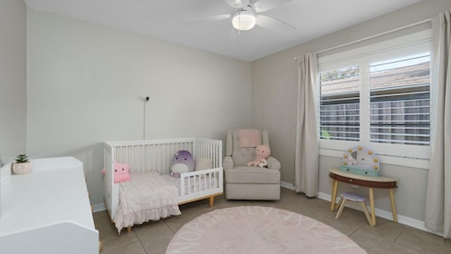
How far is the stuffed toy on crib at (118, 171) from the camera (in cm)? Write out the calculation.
Opposite edges: (102, 172), (129, 172)
Real size ≈ 32.4 cm
Apparent size = 129 - 102 = 27 px
Focal length ≈ 210 px
Distance from the camera = focal length × real size / apparent size = 210 × 32.4 / 27 = 252.0 cm
